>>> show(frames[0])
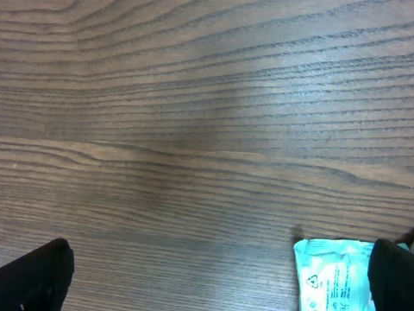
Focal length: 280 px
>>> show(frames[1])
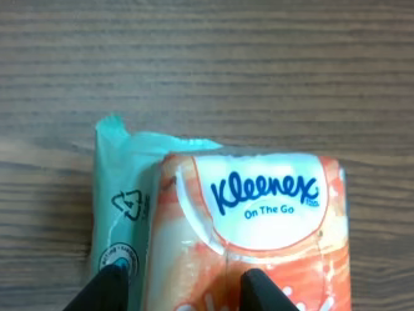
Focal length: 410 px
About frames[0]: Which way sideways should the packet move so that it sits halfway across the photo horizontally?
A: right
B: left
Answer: B
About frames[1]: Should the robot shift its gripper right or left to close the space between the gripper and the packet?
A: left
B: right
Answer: A
